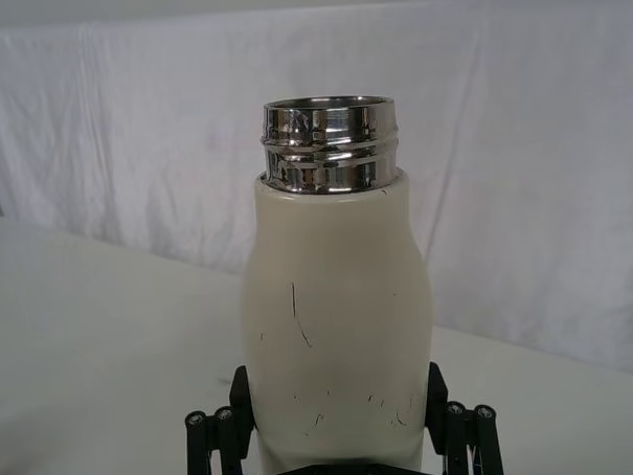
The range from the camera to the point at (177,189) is 0.610 m.
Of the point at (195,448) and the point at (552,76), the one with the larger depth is the point at (552,76).
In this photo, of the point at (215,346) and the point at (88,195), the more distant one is the point at (88,195).
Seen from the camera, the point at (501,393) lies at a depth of 0.334 m.
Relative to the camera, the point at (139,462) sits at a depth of 0.273 m.
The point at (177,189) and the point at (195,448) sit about 0.517 m from each other.
